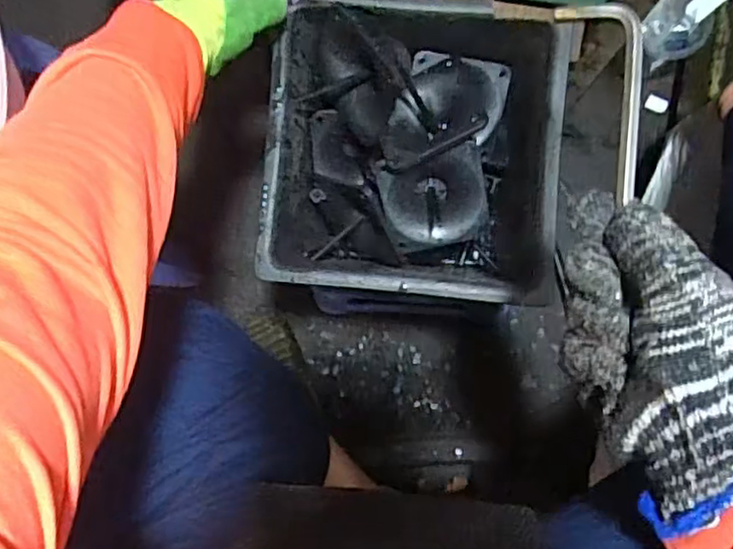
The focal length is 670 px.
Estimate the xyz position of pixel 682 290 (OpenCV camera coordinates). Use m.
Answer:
(0.135, 0.007, 0.282)

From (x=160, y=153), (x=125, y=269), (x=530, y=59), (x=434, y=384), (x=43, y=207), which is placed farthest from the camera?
(x=434, y=384)

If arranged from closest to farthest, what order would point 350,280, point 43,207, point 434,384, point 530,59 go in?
point 43,207 → point 350,280 → point 530,59 → point 434,384

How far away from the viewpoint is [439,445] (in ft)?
3.322

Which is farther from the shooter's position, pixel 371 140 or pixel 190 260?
pixel 190 260

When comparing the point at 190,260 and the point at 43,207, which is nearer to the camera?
the point at 43,207

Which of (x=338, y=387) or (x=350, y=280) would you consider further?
(x=338, y=387)

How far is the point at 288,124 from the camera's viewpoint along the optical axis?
564 mm

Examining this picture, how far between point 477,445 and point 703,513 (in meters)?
0.738

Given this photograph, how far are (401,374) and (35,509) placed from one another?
0.870 metres

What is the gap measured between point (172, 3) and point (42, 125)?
0.189 metres

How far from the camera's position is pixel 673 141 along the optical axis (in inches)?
32.67

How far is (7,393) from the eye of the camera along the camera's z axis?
0.204 metres

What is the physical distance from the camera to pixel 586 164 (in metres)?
1.019

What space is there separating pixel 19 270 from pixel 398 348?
830mm

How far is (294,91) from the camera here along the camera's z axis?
22.46 inches

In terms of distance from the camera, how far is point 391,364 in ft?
3.444

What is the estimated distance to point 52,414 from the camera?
0.217 meters

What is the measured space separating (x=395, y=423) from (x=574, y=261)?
2.459 feet

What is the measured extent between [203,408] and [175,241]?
0.663 metres

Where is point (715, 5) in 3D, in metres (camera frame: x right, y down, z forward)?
(0.465, -0.359, 0.886)

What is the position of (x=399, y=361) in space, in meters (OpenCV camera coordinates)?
(0.053, 0.139, 1.049)

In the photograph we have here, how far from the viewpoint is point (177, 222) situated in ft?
3.548
